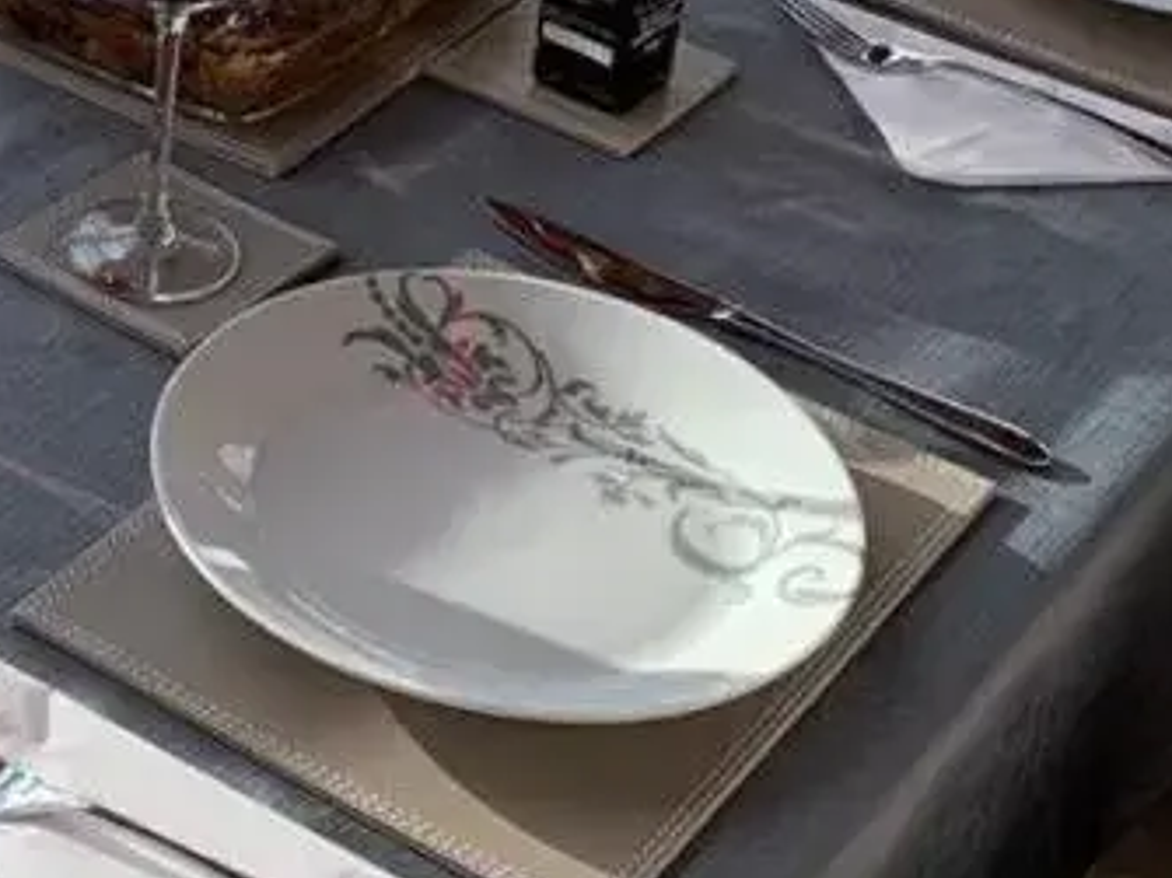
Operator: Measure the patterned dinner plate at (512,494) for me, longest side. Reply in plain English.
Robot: I make the patterned dinner plate at (512,494) about 25cm.
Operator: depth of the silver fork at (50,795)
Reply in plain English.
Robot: Approximately 145cm.
